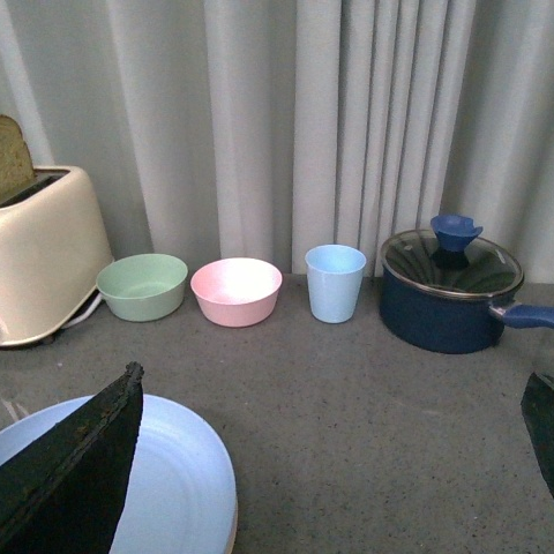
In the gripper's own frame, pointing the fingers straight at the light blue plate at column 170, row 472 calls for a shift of 11 cm left and 25 cm down.
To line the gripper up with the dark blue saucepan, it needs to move 16 cm right.
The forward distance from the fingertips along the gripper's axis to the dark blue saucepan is 35 cm.
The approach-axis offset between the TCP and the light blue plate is 17 cm.
